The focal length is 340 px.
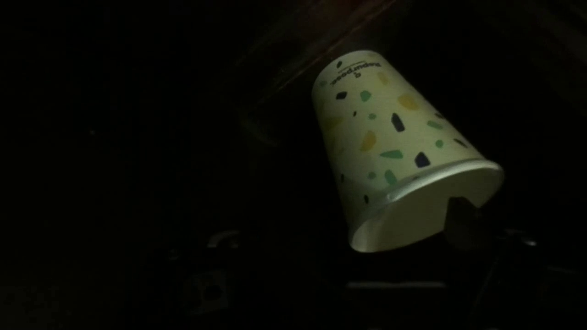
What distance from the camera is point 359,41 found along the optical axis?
0.229 meters

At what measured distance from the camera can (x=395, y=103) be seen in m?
0.204

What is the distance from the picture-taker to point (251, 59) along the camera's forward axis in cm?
21.7

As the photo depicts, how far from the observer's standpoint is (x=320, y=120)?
0.238m

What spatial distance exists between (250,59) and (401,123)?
10.3 centimetres

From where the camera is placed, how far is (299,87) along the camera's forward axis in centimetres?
24.7

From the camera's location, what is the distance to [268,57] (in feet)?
0.720

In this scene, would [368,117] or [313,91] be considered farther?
[313,91]

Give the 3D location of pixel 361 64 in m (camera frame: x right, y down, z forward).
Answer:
(0.045, -0.070, 0.229)

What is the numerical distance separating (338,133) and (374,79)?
0.146ft

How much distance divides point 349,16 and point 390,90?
2.12 inches

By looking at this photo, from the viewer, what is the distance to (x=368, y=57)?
0.234 meters

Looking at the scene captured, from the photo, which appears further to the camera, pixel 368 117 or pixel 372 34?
pixel 372 34

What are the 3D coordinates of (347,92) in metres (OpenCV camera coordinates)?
(0.034, -0.049, 0.220)

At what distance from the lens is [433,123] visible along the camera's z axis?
7.51 inches

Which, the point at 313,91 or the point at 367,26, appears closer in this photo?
the point at 367,26
